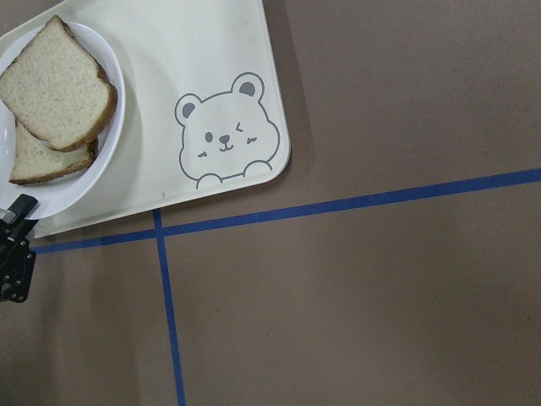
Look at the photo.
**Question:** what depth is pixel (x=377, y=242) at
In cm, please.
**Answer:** 34.5 centimeters

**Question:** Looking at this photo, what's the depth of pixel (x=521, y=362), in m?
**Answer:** 0.306 meters

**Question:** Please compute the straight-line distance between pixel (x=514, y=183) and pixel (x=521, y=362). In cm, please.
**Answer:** 14.1 centimeters

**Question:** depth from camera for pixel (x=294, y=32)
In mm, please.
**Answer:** 369 millimeters

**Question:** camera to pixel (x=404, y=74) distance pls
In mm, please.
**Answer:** 334 millimeters

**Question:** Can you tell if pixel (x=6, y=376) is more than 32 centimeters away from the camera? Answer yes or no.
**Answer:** yes

